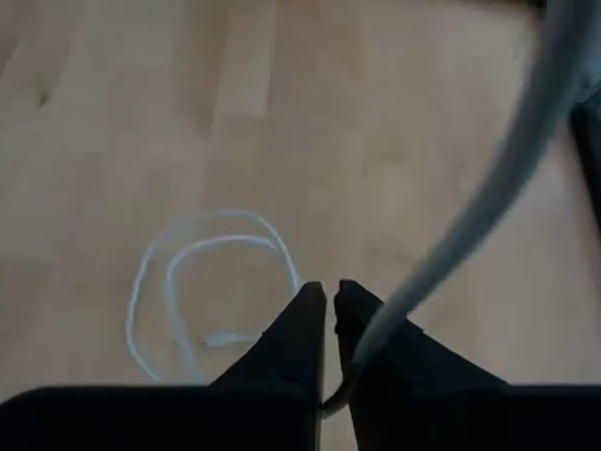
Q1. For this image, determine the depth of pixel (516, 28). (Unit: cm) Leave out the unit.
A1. 42.6

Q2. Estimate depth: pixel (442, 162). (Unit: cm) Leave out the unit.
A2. 34.5

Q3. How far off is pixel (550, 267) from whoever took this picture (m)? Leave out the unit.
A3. 0.321

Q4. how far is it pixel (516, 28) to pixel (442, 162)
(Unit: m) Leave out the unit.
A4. 0.203

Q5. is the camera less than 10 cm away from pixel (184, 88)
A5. No.

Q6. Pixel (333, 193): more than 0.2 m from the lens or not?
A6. Yes.

